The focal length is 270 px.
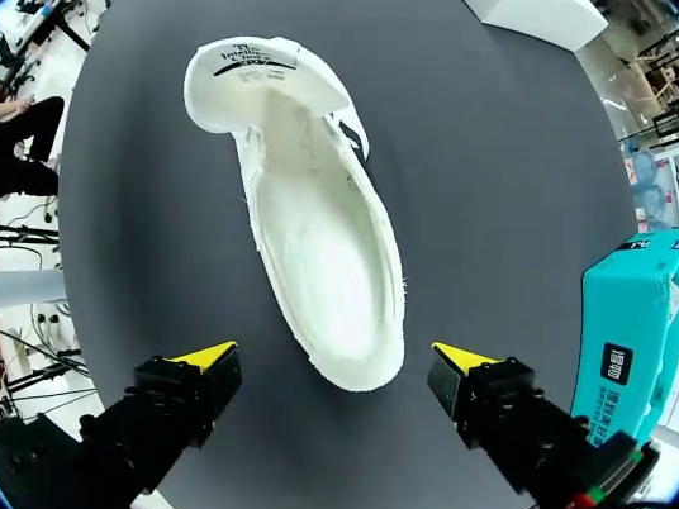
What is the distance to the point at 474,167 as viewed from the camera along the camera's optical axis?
245 millimetres

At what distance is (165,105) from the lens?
0.223m

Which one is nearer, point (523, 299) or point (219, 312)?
point (219, 312)

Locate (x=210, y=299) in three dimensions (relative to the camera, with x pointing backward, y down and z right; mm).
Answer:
(-227, 43, -120)

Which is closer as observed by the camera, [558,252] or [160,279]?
[160,279]

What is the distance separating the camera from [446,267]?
9.50 inches

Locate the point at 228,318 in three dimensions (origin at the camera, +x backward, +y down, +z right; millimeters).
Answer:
(-228, 60, -103)

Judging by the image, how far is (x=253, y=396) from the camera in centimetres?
22.8

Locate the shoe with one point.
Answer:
(317,231)

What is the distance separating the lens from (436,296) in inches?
9.46

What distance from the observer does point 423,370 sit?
0.785 ft

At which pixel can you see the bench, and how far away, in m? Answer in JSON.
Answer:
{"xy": [482, 167], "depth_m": 0.245}

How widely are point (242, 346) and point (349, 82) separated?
11.19 inches

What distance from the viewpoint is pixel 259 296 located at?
23.0cm

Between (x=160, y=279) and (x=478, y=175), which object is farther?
(x=478, y=175)

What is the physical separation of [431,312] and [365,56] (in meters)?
0.284

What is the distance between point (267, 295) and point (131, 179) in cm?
20.6

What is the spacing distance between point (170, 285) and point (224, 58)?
0.219 m

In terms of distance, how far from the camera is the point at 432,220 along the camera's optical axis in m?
0.241
